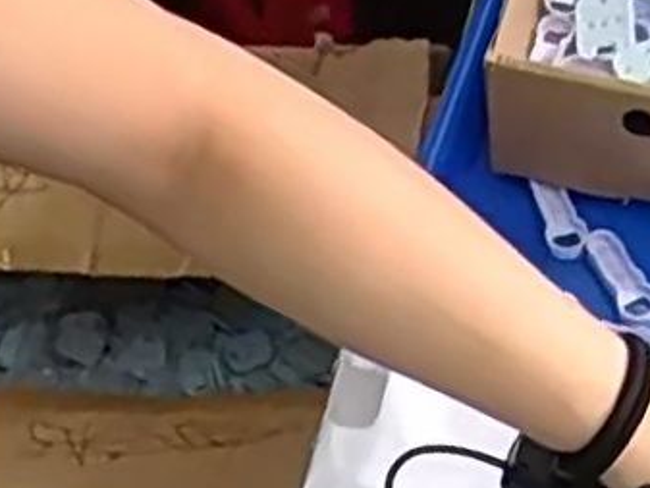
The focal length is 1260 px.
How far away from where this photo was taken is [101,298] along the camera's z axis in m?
1.098

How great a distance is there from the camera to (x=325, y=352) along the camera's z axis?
105.6cm

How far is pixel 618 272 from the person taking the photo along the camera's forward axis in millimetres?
573

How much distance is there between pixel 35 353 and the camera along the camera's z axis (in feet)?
3.705

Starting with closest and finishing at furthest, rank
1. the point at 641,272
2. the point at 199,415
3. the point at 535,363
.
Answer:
the point at 535,363 → the point at 641,272 → the point at 199,415

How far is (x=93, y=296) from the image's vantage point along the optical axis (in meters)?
1.101

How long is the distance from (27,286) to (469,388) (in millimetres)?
769

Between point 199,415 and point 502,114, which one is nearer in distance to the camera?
point 502,114

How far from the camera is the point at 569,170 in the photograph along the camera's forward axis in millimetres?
588

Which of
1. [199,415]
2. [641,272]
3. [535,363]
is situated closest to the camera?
[535,363]

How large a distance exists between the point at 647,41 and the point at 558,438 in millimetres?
288

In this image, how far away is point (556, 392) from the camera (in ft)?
1.285

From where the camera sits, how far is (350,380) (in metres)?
0.557

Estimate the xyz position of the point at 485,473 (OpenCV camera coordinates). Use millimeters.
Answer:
(65, 94, 509)

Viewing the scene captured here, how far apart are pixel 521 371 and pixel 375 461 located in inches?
6.24

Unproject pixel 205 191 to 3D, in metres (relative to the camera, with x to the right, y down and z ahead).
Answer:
(-0.033, -0.014, 0.370)

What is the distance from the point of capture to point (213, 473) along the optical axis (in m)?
0.829

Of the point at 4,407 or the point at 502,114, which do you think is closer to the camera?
the point at 502,114

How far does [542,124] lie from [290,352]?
0.523 metres

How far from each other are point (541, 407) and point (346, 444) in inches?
6.39

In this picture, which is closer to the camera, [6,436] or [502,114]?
[502,114]

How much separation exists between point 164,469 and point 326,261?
0.490m

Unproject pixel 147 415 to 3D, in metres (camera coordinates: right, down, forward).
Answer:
(-0.120, 0.119, 0.887)
